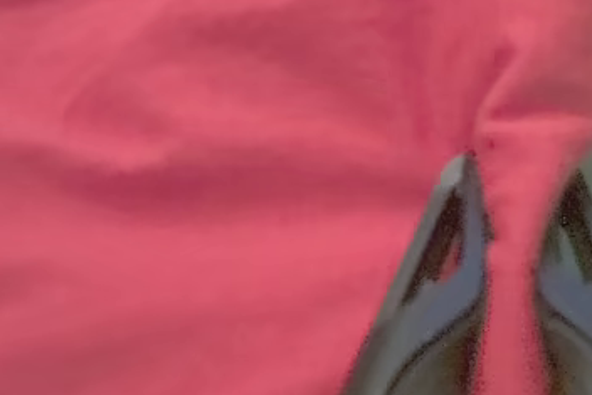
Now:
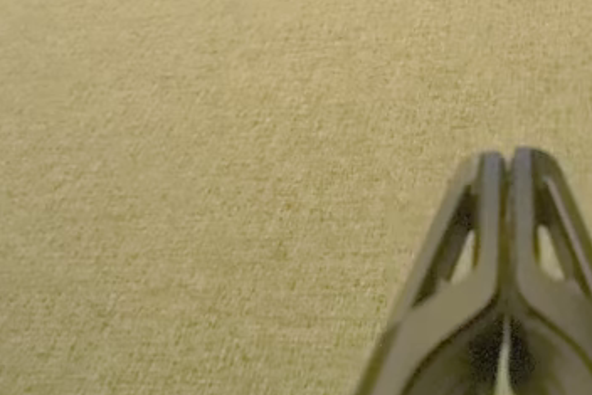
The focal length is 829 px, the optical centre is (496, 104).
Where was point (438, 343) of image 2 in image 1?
on the gripper
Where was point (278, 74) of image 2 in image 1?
out of view
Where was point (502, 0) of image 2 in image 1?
out of view
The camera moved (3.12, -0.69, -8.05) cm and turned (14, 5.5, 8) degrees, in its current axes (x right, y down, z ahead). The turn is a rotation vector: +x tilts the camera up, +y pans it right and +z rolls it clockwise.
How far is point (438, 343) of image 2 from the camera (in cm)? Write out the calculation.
In image 1: it moves with the camera, so can't triangulate
Depth by eye ≈ 7.4 cm
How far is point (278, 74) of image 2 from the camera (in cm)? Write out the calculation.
In image 1: out of view, so can't triangulate
Depth by eye ≈ 29.4 cm
